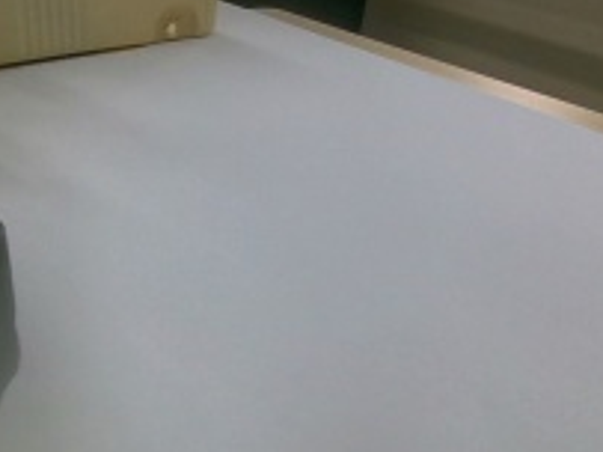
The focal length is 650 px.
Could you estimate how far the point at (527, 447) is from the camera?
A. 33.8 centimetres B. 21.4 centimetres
B.
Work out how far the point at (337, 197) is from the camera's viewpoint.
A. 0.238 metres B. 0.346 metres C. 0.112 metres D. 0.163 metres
B.
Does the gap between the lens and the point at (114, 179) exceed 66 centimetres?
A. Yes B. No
B.
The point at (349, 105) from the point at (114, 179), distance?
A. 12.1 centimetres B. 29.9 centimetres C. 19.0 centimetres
C.
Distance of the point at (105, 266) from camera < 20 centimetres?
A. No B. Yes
A.
